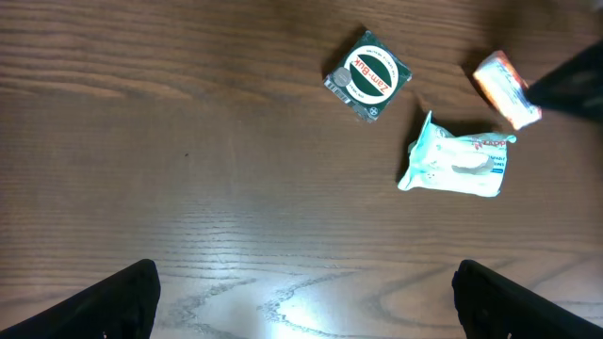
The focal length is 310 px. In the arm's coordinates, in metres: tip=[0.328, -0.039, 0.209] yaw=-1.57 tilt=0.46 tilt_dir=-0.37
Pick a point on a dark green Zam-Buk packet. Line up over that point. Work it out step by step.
Dark green Zam-Buk packet: at (369, 75)
Where the gripper would land: (264, 197)
Gap right in the picture ≈ 0.099 m
Gap up in the picture ≈ 0.121 m
Picture right, in the arm's axes = (cos(yaw), sin(yaw)) = (cos(-1.57), sin(-1.57)) = (0.001, -1.000)
Picture up, in the arm's axes = (-sin(yaw), cos(yaw)) = (1.000, 0.001)
Move = gap right × picture right + gap up × picture up = 0.099 × (0.001, -1.000) + 0.121 × (1.000, 0.001) = (0.121, -0.099) m
New position = tip + move = (0.328, -0.039) + (0.121, -0.099) = (0.449, -0.138) m
Length of the move = √(0.121² + (-0.099)²) = 0.156 m
Already lined up (within 0.02 m)? 0.156 ≥ 0.02, so no
